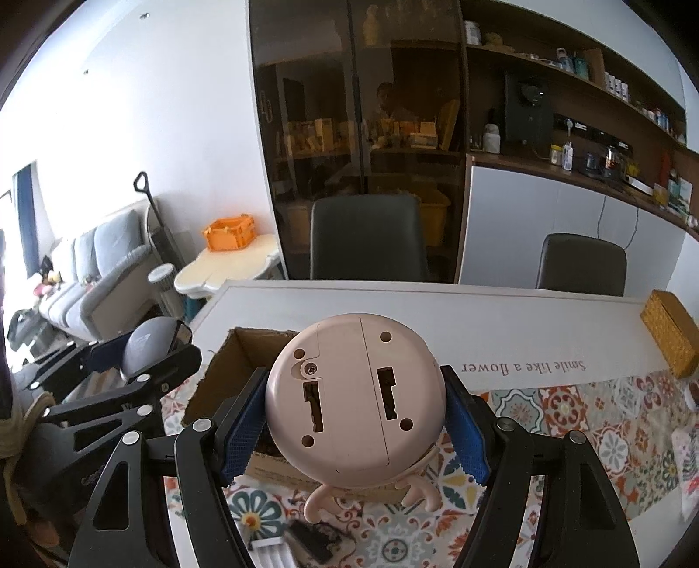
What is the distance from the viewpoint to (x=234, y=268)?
1.306 m

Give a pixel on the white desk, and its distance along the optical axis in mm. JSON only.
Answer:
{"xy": [503, 319], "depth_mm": 511}

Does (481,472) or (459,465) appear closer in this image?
(481,472)

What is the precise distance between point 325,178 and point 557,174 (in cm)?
101.2

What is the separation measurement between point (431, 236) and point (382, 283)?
2.251 ft

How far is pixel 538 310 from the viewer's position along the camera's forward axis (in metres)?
0.520

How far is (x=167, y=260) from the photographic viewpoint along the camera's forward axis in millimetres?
1571

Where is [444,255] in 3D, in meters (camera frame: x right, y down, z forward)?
(0.441, -0.221, 1.254)

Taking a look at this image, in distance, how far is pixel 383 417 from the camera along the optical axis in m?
0.085

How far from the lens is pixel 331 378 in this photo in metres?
0.094

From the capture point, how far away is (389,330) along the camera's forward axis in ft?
0.341

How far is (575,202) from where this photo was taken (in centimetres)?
76.8

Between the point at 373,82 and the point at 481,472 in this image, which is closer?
the point at 481,472

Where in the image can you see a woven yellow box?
(671, 339)

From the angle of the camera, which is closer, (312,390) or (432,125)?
(312,390)

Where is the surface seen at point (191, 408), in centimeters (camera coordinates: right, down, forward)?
(-16.9, 11.2, 22.7)

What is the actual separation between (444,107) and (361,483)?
4.041 ft

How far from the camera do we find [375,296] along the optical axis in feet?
1.995

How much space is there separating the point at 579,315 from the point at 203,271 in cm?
162.4
